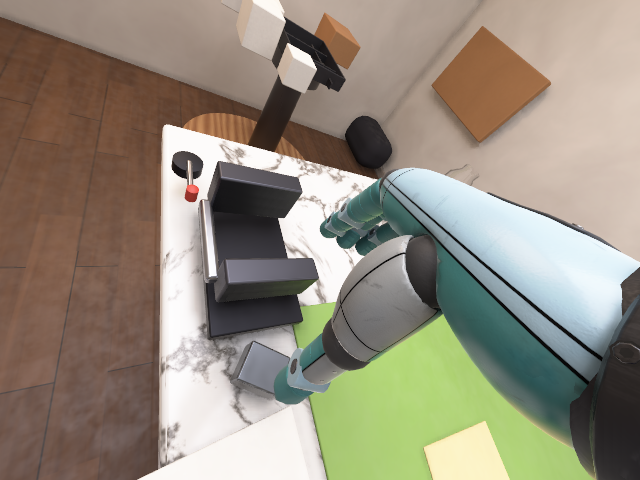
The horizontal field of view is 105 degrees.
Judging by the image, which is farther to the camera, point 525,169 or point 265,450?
point 525,169

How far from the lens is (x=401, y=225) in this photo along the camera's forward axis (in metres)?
0.105

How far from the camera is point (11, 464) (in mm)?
623

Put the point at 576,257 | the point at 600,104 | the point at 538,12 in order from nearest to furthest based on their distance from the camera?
the point at 576,257 < the point at 600,104 < the point at 538,12

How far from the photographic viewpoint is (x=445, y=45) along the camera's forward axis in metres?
2.070

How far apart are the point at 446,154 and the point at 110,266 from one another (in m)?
2.279

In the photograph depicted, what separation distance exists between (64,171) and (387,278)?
4.906 ft

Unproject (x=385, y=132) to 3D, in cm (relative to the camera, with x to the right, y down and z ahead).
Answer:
(67.6, -111.0, 256.1)

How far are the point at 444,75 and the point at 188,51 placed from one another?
6.182 feet

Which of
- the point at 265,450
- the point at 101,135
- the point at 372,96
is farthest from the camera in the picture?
the point at 372,96

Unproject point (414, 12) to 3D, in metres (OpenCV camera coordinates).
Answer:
(0.685, -1.648, 1.796)

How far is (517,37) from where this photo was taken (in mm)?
1665

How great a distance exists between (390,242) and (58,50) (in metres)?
2.193

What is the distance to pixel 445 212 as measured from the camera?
0.084 meters

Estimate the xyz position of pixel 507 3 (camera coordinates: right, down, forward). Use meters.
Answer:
(1.300, -1.640, 1.720)

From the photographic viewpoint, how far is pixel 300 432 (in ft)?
1.093

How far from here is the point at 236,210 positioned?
1.283 feet

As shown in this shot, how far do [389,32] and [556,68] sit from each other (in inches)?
43.66

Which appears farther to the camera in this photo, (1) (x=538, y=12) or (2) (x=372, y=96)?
(2) (x=372, y=96)

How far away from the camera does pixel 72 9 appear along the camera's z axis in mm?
1330

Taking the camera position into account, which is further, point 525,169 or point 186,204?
point 525,169

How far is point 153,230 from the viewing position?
111.0cm

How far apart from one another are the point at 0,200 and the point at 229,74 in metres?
1.487
